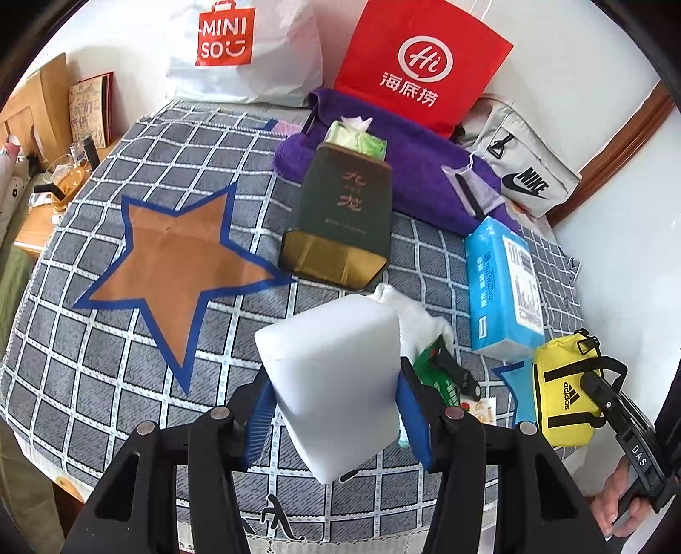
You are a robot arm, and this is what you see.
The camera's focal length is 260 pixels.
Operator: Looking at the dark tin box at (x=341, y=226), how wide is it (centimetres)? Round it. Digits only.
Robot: 8
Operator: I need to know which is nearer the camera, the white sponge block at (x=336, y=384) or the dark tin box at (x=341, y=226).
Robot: white sponge block
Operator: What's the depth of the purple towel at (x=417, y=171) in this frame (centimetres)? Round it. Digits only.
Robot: 35
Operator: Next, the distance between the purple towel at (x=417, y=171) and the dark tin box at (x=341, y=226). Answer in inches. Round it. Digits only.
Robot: 10
